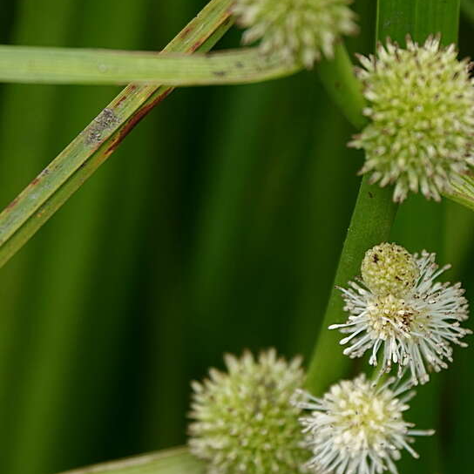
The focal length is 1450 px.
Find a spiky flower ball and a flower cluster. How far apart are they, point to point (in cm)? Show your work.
Spiky flower ball: at (420, 118), depth ≈ 15.7 cm
Flower cluster: at (403, 159), depth ≈ 15.7 cm
Difference across the image ≈ 0.5 cm
Depth difference = 15.7 − 15.7 = 0.0 cm
Distance = √(difference across the image² + depth difference²) = √(0.5² + 0.0²) = 0.5 cm
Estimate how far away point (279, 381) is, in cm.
19.2
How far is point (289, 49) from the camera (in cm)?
15.0
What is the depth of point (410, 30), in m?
0.184
